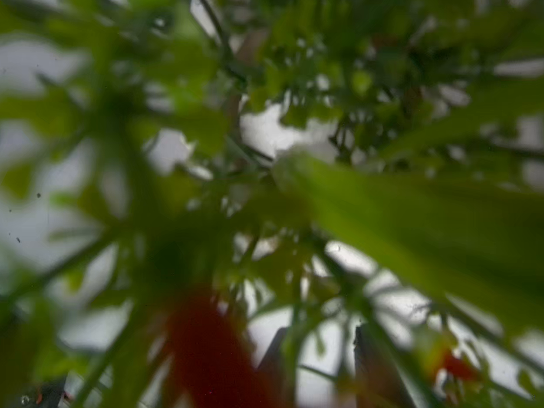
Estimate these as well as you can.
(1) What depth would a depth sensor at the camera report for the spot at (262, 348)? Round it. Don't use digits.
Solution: Eight inches.
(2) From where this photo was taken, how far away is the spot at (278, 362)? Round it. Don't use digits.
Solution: Three inches.
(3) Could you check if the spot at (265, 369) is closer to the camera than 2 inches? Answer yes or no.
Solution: No.
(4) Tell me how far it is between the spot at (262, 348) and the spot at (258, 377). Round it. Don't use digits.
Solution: Five inches.
